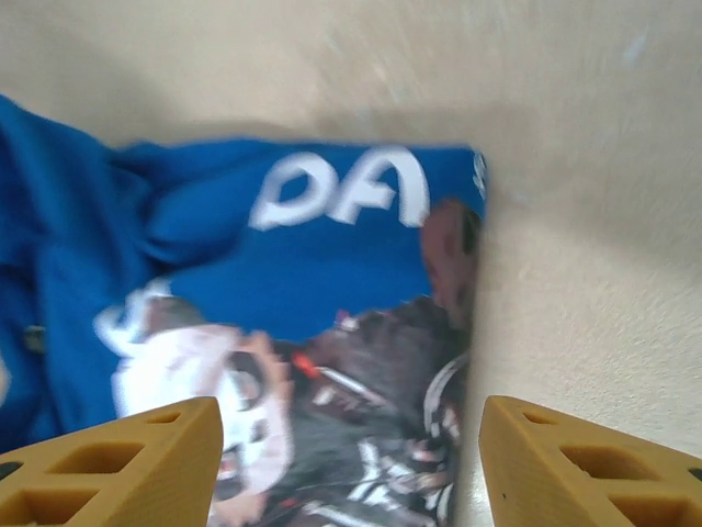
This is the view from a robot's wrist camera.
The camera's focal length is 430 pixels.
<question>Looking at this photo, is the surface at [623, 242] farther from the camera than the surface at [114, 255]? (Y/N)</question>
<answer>N</answer>
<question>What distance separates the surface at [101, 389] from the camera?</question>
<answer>7.3 inches</answer>
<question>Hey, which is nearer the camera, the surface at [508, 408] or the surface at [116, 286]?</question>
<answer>the surface at [508, 408]</answer>
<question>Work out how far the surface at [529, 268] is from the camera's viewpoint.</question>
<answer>5.9 inches</answer>
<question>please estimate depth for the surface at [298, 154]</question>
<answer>6.2 inches</answer>
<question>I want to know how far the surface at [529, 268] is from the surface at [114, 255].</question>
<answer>6.6 inches</answer>
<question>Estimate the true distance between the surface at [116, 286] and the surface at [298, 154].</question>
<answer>3.8 inches</answer>
